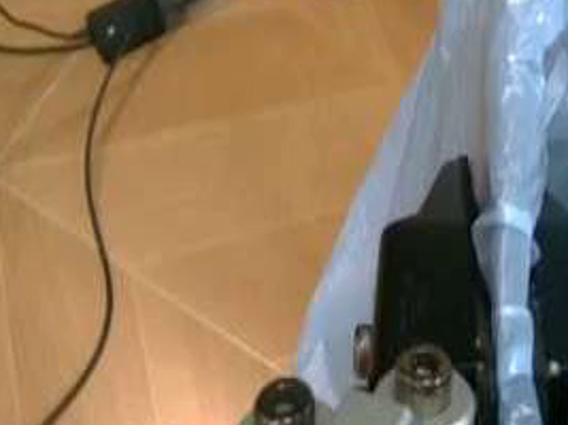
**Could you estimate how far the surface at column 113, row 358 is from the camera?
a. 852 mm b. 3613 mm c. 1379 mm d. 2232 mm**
a

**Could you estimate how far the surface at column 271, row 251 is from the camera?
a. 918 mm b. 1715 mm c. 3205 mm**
a

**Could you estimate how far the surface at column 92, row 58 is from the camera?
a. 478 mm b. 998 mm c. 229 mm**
b

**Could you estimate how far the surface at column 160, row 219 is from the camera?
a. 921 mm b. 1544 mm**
a

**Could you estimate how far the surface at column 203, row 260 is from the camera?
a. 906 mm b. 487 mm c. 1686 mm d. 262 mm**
a

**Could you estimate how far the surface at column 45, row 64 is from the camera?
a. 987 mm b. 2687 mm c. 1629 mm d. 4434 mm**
a

